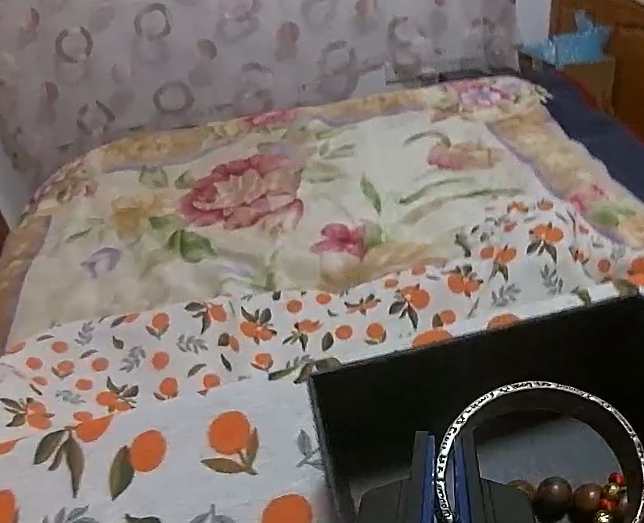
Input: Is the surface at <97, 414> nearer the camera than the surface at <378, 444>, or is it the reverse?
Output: surface at <378, 444>
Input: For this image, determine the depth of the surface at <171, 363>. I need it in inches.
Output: 20.6
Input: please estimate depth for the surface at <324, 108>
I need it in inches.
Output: 47.8
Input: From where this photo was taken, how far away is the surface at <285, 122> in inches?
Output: 46.4
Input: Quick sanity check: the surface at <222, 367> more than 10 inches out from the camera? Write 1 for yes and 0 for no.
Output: 1
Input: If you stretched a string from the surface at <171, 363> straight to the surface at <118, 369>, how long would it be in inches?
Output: 2.5
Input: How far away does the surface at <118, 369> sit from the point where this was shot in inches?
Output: 19.9
